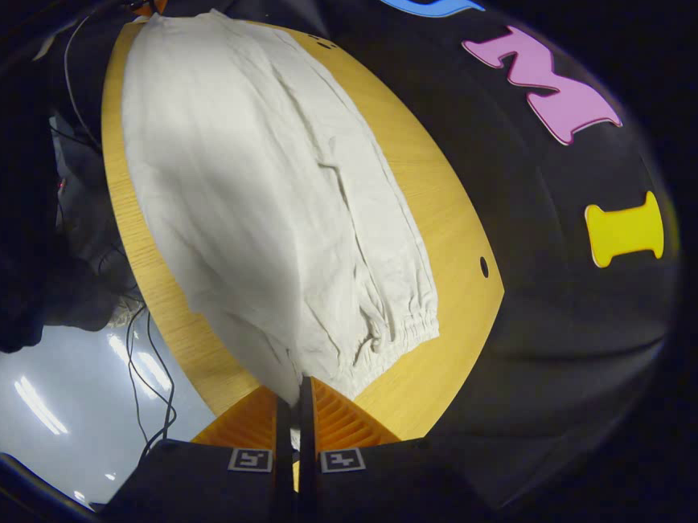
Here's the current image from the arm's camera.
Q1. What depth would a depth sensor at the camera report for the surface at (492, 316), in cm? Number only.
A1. 52.6

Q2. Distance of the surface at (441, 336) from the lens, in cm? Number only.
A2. 34.7

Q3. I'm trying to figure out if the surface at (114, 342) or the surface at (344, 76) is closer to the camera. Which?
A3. surface at (344, 76)

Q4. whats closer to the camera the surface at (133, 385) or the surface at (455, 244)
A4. surface at (455, 244)

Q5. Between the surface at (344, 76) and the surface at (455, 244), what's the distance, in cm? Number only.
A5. 50.9

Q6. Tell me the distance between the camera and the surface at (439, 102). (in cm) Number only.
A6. 60.6

